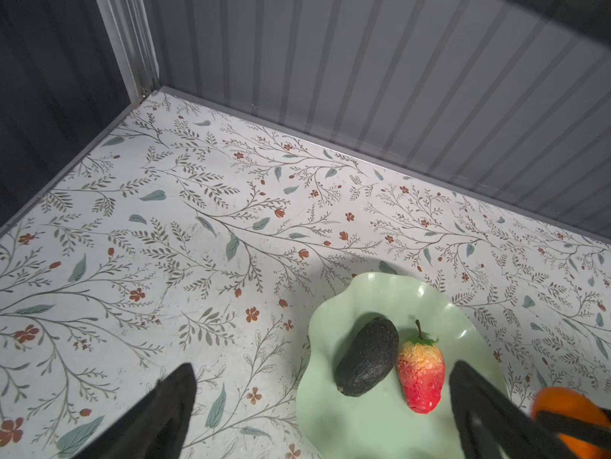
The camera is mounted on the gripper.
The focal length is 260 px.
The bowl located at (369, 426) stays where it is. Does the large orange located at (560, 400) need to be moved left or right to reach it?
Left.

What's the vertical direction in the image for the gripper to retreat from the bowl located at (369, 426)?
Up.

